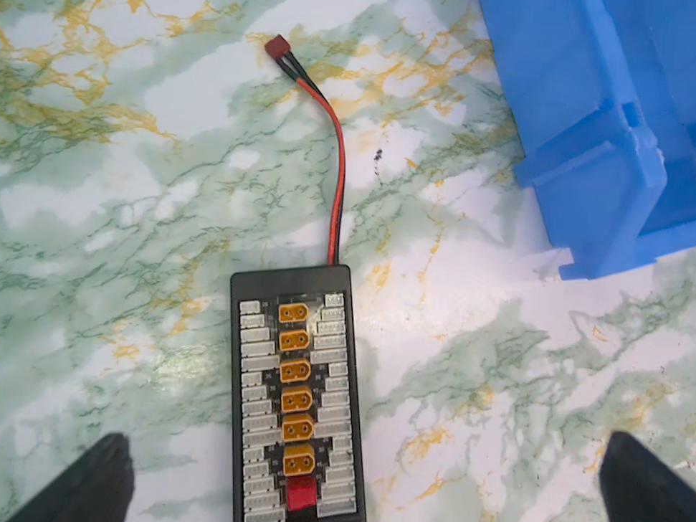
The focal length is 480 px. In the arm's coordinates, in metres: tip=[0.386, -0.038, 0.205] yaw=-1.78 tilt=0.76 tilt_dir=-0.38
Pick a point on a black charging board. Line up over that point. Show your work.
Black charging board: at (298, 429)
Where the gripper would land: (302, 381)
Error right in the image ~ -0.001 m
Error up in the image ~ -0.023 m
Image right, in the arm's axes = (cos(yaw), sin(yaw)) = (cos(-1.78), sin(-1.78)) = (-0.208, -0.978)
Image up, in the arm's axes = (-sin(yaw), cos(yaw)) = (0.978, -0.208)
Move = error right * image right + error up * image up = -0.001 * (-0.208, -0.978) + (-0.023) * (0.978, -0.208) = (-0.022, 0.006) m
Target = tip + move = (0.386, -0.038) + (-0.022, 0.006) = (0.364, -0.032) m
Length of the move = sqrt((-0.022)**2 + 0.006**2) = 0.023 m
Lined up to begin with (within 0.02 m)? 0.023 >= 0.02, so no
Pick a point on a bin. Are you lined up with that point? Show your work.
Bin: at (568, 43)
Where the gripper would land: (302, 381)
Error right in the image ~ 0.131 m
Error up in the image ~ 0.161 m
Image right, in the arm's axes = (cos(yaw), sin(yaw)) = (cos(-1.78), sin(-1.78)) = (-0.208, -0.978)
Image up, in the arm's axes = (-sin(yaw), cos(yaw)) = (0.978, -0.208)
Move = error right * image right + error up * image up = 0.131 * (-0.208, -0.978) + 0.161 * (0.978, -0.208) = (0.130, -0.162) m
Target = tip + move = (0.386, -0.038) + (0.130, -0.162) = (0.516, -0.200) m
Length of the move = sqrt(0.130**2 + (-0.162)**2) = 0.208 m
Lined up (within 0.02 m)? 0.208 >= 0.02, so no
